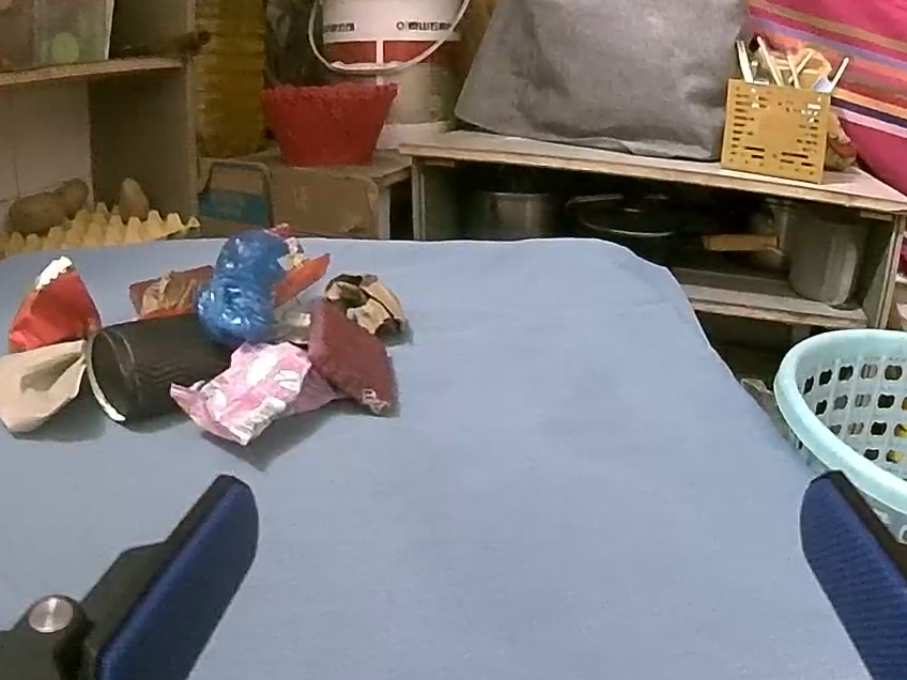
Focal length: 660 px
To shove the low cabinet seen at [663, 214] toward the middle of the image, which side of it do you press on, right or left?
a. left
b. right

b

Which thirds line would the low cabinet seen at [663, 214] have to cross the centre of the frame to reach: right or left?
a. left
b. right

a

